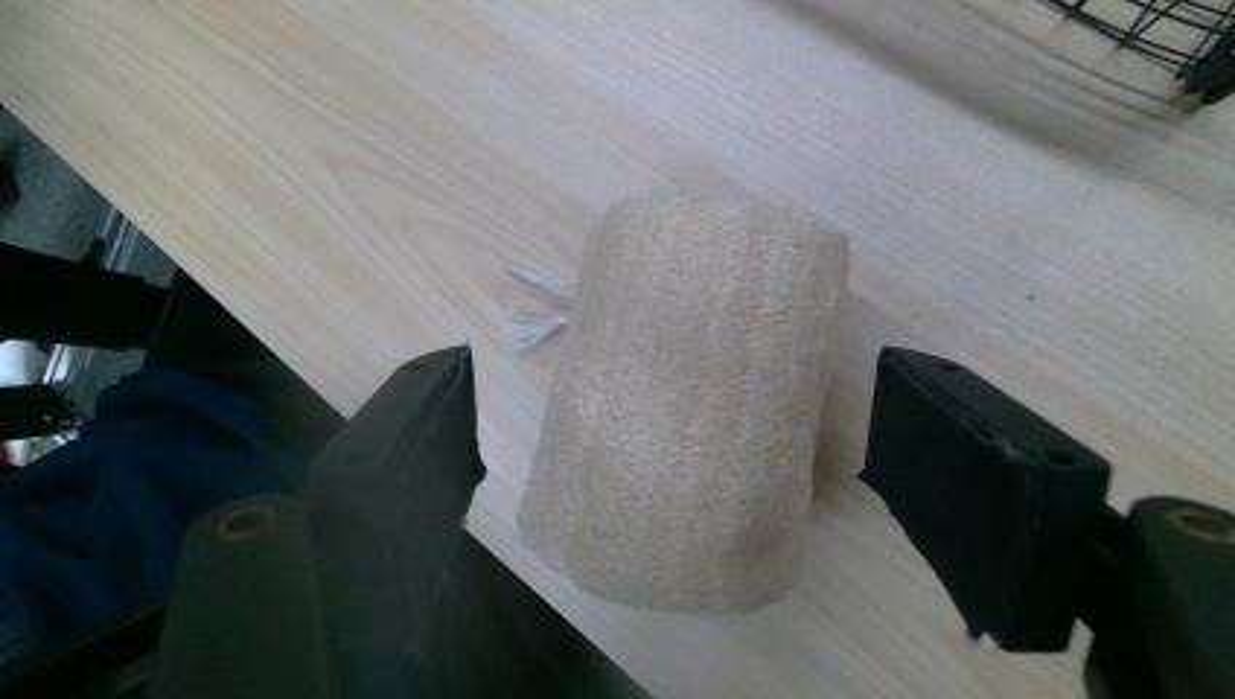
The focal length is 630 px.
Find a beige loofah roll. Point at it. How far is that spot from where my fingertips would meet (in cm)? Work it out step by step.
Where the fingertips would meet: pixel (666, 397), depth ~ 11.2 cm
Beige loofah roll: pixel (662, 516), depth ~ 11.8 cm
Ahead = object depth - fingertip depth = 11.8 - 11.2 = 0.6 cm
Right of the fingertips ~ 0.0 cm
Down from the fingertips ~ 2.3 cm
Straight-line distance = sqrt(ahead**2 + right**2 + down**2) = sqrt(0.6**2 + 0.0**2 + 2.3**2) = 2.4 cm
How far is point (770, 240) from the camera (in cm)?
12.0
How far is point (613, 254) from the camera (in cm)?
12.7
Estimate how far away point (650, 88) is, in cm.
18.1
